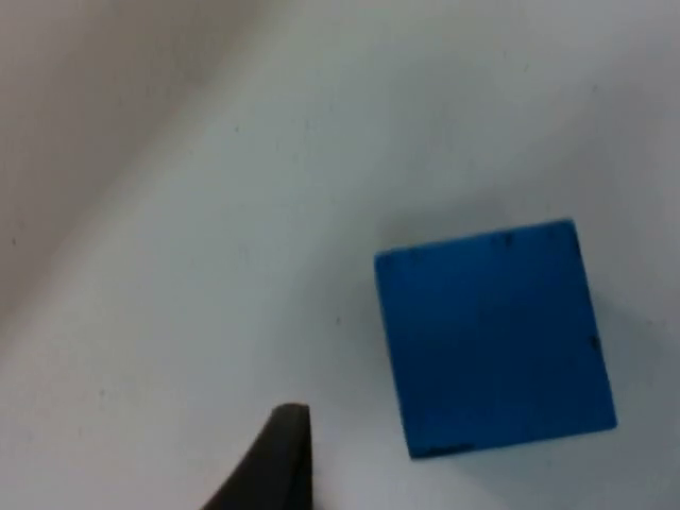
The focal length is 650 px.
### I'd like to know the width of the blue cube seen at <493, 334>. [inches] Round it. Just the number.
2

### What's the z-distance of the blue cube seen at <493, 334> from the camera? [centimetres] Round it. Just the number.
16

